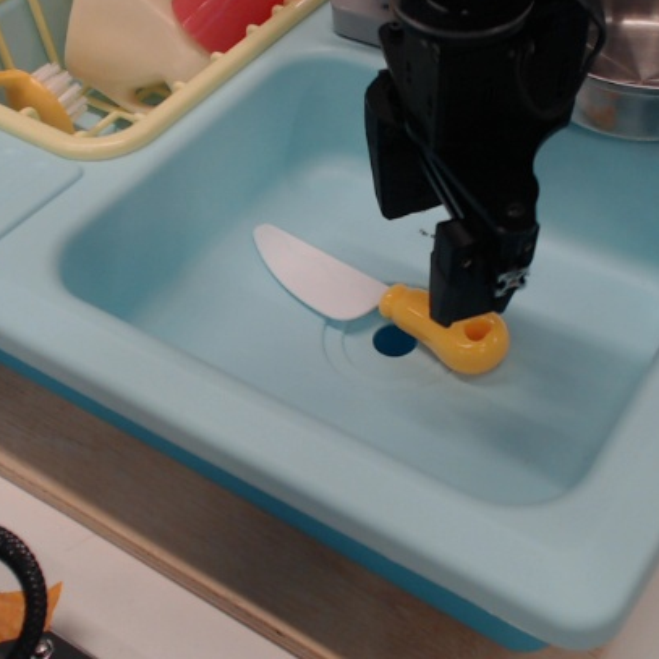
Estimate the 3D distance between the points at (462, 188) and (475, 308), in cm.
5.7
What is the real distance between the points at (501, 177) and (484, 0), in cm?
5.3
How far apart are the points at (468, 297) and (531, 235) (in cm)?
3.7
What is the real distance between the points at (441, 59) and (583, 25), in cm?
4.2
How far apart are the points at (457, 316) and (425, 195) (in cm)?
5.8
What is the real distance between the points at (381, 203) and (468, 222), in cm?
7.4
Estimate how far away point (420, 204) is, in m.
0.367
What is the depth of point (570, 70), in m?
0.285
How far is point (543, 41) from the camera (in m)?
0.273
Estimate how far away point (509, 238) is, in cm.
27.7
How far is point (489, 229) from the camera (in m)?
0.285
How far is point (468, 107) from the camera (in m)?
0.282
